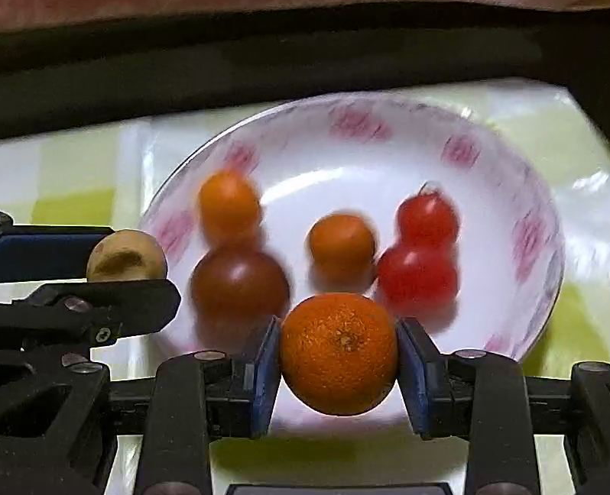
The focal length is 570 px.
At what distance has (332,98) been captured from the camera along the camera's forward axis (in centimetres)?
28.9

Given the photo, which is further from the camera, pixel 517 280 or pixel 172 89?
pixel 172 89

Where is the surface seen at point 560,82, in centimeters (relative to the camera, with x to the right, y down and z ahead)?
(16.4, -10.5, 32.7)

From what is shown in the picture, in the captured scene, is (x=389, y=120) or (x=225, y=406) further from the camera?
(x=389, y=120)

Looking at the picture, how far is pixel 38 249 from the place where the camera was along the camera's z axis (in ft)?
0.564

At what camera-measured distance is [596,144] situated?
28.2 cm

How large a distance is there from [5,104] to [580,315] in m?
0.365

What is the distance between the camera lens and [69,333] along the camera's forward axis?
0.123m

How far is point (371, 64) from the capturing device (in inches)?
12.71

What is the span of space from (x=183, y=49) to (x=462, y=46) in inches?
6.52

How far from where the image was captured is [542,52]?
312 millimetres

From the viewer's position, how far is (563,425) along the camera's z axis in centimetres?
8.9

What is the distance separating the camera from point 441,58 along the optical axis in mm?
319

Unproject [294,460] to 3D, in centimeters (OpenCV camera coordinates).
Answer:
(-0.5, 8.2, 20.8)

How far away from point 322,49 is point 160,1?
0.101 meters

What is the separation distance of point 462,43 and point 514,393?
0.903 ft

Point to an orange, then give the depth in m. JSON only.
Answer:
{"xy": [339, 364], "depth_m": 0.129}

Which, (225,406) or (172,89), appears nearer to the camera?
(225,406)
